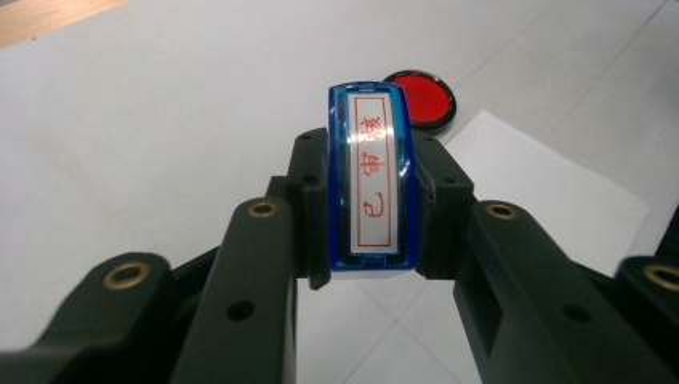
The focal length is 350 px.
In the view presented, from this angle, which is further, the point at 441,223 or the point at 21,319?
the point at 21,319

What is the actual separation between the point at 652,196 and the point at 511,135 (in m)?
0.120

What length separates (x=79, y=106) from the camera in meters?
0.275

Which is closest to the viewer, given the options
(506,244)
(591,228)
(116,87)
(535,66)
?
(506,244)

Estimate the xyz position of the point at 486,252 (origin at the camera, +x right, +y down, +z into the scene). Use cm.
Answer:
(3.0, 1.2, 7.2)

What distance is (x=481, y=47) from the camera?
0.359 meters

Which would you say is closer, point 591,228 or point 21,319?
point 21,319

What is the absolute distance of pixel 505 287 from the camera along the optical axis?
2.50 inches

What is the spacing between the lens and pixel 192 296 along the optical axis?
7.1 cm

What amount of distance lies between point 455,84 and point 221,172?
8.92 inches

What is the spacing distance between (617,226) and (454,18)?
0.858 ft

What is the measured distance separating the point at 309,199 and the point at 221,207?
0.570 feet

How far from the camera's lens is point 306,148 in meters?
0.106

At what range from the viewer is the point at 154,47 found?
31.7cm

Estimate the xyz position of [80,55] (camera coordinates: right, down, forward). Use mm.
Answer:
(-228, -121, 303)

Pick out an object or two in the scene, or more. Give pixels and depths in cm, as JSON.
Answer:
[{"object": "stamp", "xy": [369, 176], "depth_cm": 9.8}]

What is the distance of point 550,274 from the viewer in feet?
0.202

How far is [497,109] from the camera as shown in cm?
31.5
